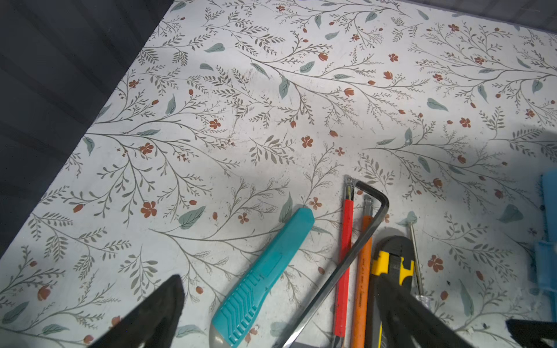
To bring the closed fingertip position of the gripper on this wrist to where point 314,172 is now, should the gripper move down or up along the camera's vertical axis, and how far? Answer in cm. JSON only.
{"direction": "up", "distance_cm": 5.2}

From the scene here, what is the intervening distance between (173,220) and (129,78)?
0.217 meters

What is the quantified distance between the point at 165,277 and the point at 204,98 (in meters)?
0.218

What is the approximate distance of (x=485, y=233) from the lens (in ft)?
0.765

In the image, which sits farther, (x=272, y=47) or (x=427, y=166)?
(x=272, y=47)

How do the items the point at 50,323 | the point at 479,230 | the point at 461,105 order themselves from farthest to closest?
the point at 461,105, the point at 479,230, the point at 50,323

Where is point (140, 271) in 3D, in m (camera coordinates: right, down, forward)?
(-0.147, 0.096, 0.207)

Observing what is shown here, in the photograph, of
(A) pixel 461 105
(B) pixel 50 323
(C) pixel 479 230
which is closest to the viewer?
(B) pixel 50 323

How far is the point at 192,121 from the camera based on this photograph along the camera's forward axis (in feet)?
0.886

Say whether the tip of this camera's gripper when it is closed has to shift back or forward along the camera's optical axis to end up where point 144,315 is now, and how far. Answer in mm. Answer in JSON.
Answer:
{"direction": "back", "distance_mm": 24}

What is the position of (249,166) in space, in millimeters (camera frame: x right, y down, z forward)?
(-38, -9, 251)

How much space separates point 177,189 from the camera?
23.8 cm

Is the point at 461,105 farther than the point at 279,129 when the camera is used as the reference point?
Yes

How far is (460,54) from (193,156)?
45.7cm

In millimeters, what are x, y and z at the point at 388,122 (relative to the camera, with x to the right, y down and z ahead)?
(156, -69, 281)

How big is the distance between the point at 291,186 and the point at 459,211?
0.682 ft

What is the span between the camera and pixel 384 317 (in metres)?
0.087

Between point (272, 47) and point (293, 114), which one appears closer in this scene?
point (293, 114)

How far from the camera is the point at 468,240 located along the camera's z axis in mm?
230

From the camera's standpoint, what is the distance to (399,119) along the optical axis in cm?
28.3

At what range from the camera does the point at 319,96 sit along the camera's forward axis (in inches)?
11.50

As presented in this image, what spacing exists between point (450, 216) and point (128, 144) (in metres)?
0.413

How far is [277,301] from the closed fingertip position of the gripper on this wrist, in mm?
132

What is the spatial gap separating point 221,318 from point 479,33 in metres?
0.577

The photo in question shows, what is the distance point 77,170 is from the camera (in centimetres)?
24.1

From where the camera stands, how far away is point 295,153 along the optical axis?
260 mm

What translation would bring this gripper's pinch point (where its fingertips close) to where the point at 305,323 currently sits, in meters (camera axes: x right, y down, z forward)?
(0.026, 0.085, 0.096)
